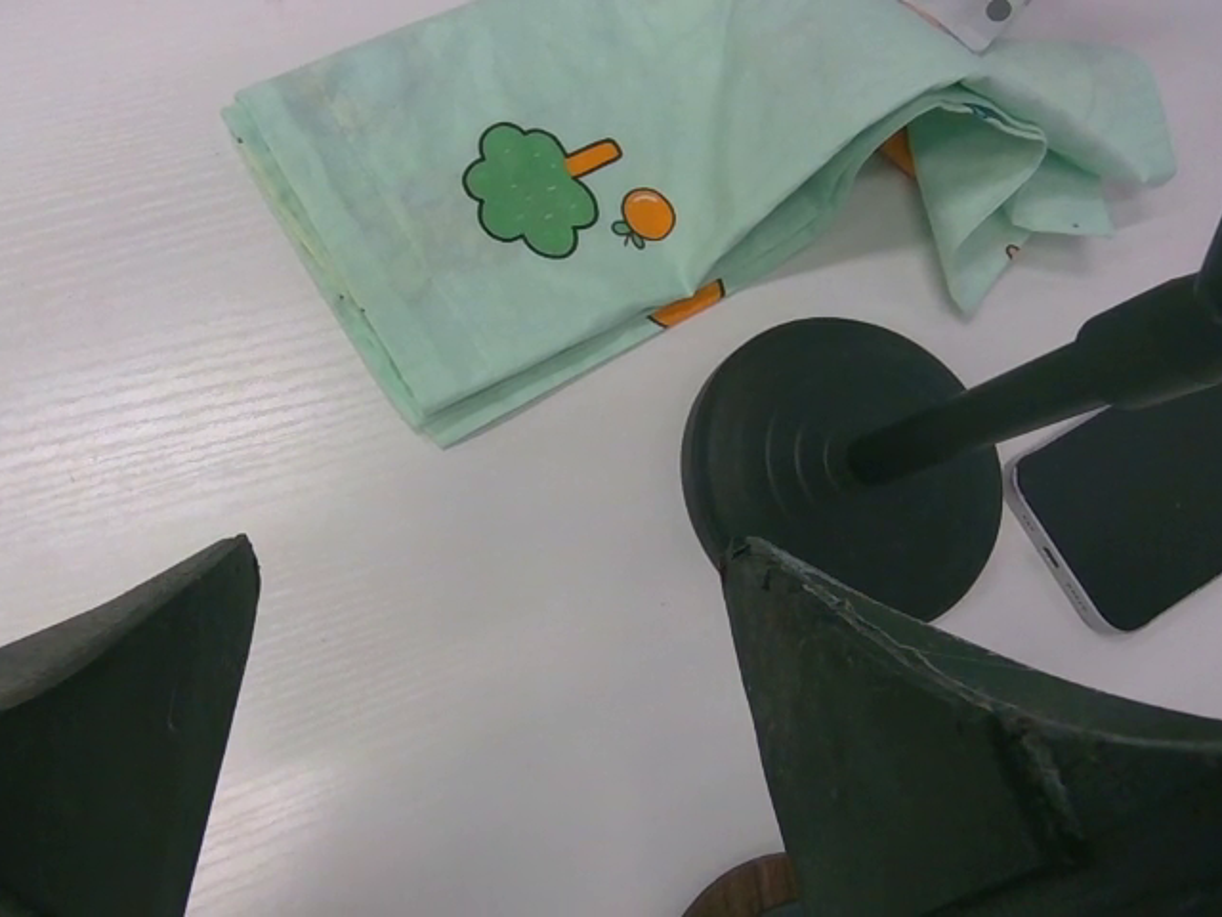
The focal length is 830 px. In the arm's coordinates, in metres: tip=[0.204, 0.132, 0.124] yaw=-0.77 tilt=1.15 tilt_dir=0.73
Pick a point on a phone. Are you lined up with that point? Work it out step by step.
Phone: pixel (1167, 486)
Spot straight below the gripper: (435, 608)
Gap right in the picture: about 0.267 m
Gap up in the picture: about 0.045 m
Picture right, in the arm's axes = (cos(yaw), sin(yaw)) = (cos(-0.77), sin(-0.77)) = (0.718, -0.696)
Picture up, in the arm's axes = (-sin(yaw), cos(yaw)) = (0.696, 0.718)
Move = gap right * picture right + gap up * picture up = 0.267 * (0.718, -0.696) + 0.045 * (0.696, 0.718) = (0.223, -0.154) m
Goal = tip + move = (0.204, 0.132) + (0.223, -0.154) = (0.427, -0.022) m
Distance to move = sqrt(0.223^2 + (-0.154)^2) = 0.271 m
Lined up (within 0.02 m)? 0.271 >= 0.02, so no
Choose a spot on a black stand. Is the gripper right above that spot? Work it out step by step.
Black stand: pixel (842, 438)
Spot straight below the gripper: (435, 608)
Gap right in the picture: about 0.134 m
Gap up in the picture: about 0.056 m
Picture right, in the arm's axes = (cos(yaw), sin(yaw)) = (cos(-0.77), sin(-0.77)) = (0.718, -0.696)
Picture up, in the arm's axes = (-sin(yaw), cos(yaw)) = (0.696, 0.718)
Move = gap right * picture right + gap up * picture up = 0.134 * (0.718, -0.696) + 0.056 * (0.696, 0.718) = (0.135, -0.053) m
Goal = tip + move = (0.204, 0.132) + (0.135, -0.053) = (0.339, 0.079) m
Distance to move = sqrt(0.135^2 + (-0.053)^2) = 0.145 m
Lined up (within 0.02 m)? 0.145 >= 0.02, so no
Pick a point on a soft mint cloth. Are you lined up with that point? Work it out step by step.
Soft mint cloth: pixel (550, 161)
Spot straight below the gripper: (435, 608)
Gap right in the picture: about 0.039 m
Gap up in the picture: about 0.159 m
Picture right, in the arm's axes = (cos(yaw), sin(yaw)) = (cos(-0.77), sin(-0.77)) = (0.718, -0.696)
Picture up, in the arm's axes = (-sin(yaw), cos(yaw)) = (0.696, 0.718)
Move = gap right * picture right + gap up * picture up = 0.039 * (0.718, -0.696) + 0.159 * (0.696, 0.718) = (0.139, 0.087) m
Goal = tip + move = (0.204, 0.132) + (0.139, 0.087) = (0.343, 0.219) m
Distance to move = sqrt(0.139^2 + 0.087^2) = 0.164 m
Lined up (within 0.02 m)? 0.164 >= 0.02, so no
